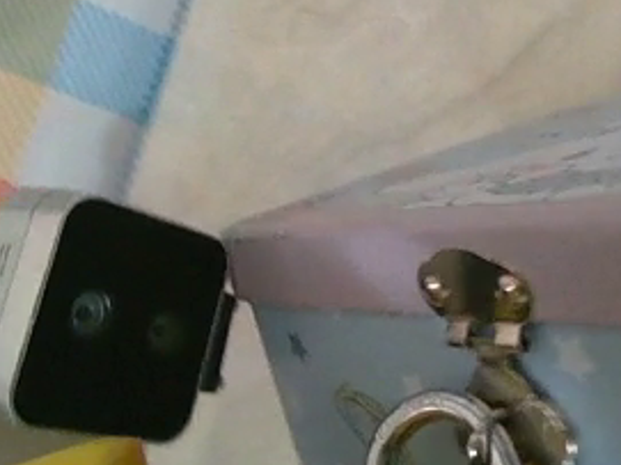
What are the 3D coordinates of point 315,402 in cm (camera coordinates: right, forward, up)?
(0.1, 18.0, -3.3)

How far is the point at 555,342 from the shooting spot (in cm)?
12.4

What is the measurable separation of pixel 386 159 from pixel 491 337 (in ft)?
0.981

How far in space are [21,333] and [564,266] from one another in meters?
0.089

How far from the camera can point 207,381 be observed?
0.188m

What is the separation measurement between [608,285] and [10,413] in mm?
98

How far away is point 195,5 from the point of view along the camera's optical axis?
755 millimetres

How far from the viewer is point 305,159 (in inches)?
19.49

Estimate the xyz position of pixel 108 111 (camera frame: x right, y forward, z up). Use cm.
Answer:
(-17.7, 81.0, 10.9)

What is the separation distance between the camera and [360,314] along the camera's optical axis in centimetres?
15.8

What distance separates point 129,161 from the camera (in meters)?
0.818

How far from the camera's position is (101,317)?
0.546 feet

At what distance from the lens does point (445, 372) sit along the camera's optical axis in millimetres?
145

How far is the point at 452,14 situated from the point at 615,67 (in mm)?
119

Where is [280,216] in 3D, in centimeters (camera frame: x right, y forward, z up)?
(-0.6, 18.4, 0.4)

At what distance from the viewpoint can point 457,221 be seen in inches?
5.12

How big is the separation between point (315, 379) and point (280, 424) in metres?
0.262
